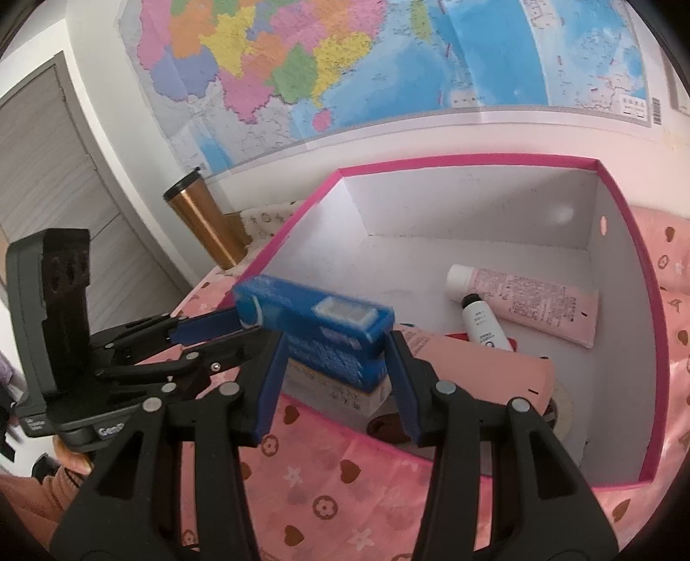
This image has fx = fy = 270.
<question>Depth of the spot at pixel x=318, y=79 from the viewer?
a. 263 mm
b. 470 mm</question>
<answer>a</answer>
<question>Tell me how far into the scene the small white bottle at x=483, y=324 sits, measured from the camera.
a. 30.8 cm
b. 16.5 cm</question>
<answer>b</answer>
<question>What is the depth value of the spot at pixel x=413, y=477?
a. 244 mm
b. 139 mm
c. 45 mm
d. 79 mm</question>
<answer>b</answer>
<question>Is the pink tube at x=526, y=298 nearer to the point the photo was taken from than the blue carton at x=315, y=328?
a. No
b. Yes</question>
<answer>a</answer>
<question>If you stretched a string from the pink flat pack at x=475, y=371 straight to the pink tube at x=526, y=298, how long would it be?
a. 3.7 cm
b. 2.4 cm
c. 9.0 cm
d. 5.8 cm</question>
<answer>c</answer>
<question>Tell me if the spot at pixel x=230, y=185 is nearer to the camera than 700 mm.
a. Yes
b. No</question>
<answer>a</answer>
